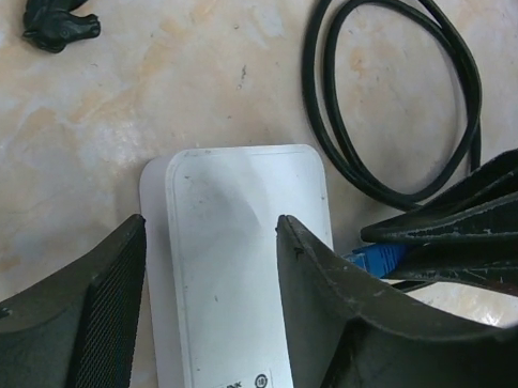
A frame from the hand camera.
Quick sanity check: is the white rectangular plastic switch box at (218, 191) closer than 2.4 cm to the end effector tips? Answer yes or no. Yes.
